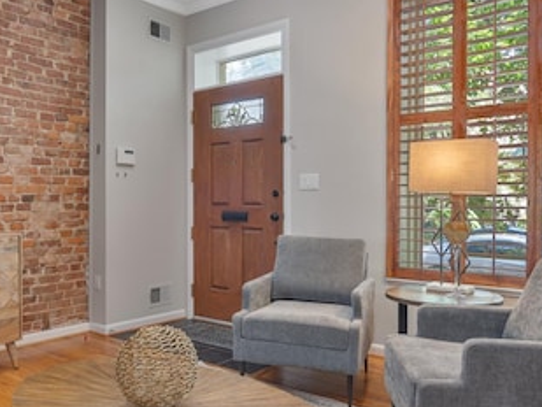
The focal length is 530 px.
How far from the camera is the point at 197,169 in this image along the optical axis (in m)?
4.80

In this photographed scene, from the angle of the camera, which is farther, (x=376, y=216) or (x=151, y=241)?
(x=151, y=241)

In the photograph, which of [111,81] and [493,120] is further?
[111,81]

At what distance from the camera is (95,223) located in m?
4.24

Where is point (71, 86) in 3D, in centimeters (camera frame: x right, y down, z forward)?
(-162, -94, 416)

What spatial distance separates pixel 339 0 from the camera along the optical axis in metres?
3.93

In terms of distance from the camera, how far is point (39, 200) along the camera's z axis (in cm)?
392

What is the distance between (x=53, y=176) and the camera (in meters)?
4.02

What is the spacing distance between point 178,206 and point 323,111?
1644 millimetres

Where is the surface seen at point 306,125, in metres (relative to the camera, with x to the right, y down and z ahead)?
(0.26, -0.60, 4.09)

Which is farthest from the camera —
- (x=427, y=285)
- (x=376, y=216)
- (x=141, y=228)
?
(x=141, y=228)

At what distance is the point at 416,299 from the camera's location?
276 centimetres

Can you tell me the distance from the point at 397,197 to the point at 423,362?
1.68m

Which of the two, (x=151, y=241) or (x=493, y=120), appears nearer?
(x=493, y=120)

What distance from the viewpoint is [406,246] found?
364 cm

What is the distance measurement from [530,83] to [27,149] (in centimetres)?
342

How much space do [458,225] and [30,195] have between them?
2.98m

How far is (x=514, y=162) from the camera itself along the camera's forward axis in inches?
128

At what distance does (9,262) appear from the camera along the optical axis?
3.26 metres

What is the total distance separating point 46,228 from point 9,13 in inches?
63.4

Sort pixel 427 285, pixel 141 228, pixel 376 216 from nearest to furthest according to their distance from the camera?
pixel 427 285
pixel 376 216
pixel 141 228

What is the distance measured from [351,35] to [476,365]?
268 cm

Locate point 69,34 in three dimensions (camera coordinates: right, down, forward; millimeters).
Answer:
(-1624, -1358, 4134)
